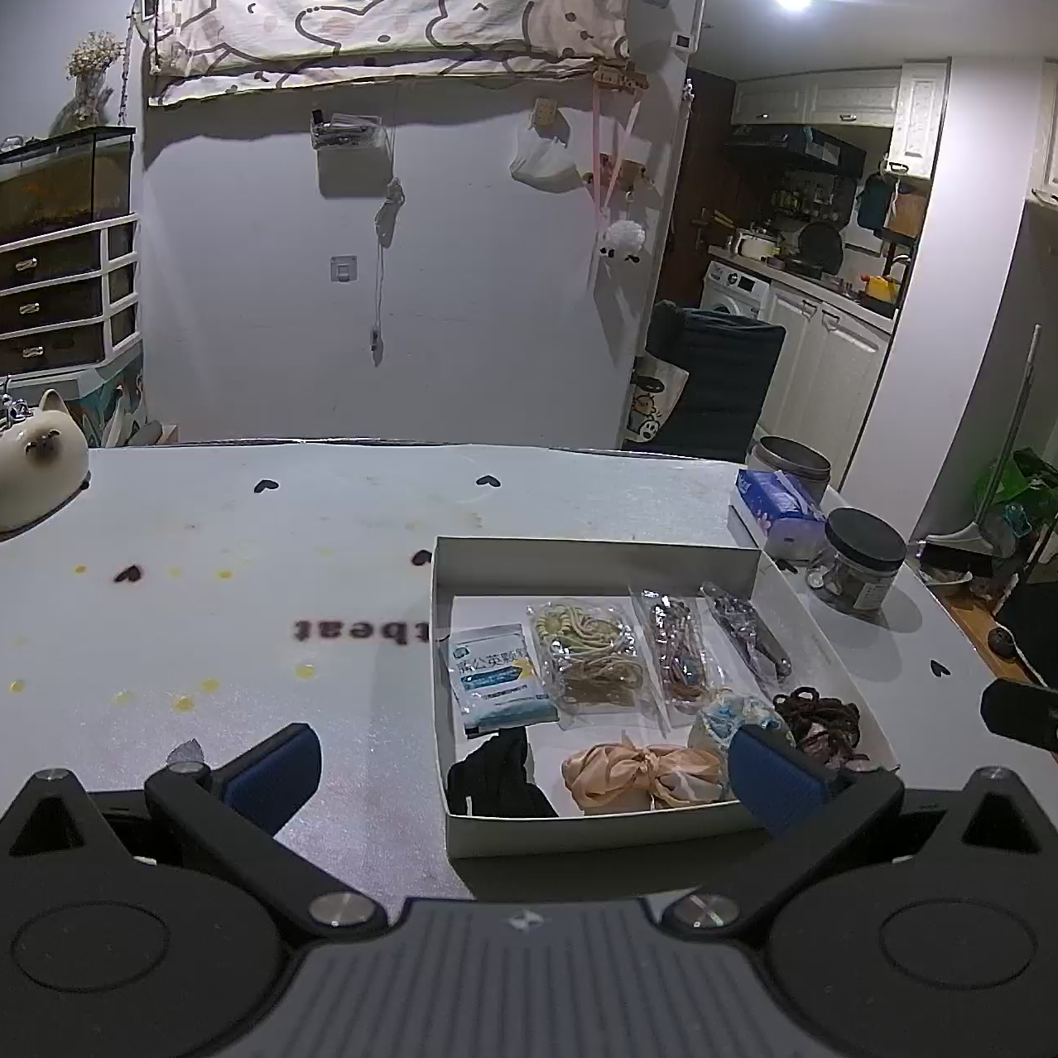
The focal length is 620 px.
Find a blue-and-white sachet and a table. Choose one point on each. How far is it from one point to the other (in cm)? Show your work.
Blue-and-white sachet: at (496, 673), depth ≈ 46.9 cm
Table: at (194, 644), depth ≈ 45.6 cm
Gap in the image plane ≈ 25.1 cm
Depth gap = 46.9 − 45.6 = 1.3 cm
Distance = √(gap in the image plane² + depth gap²) = √(25.1² + 1.3²) = 25.1 cm
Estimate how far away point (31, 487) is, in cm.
52.5
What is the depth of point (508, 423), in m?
1.436
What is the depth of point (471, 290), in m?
1.232
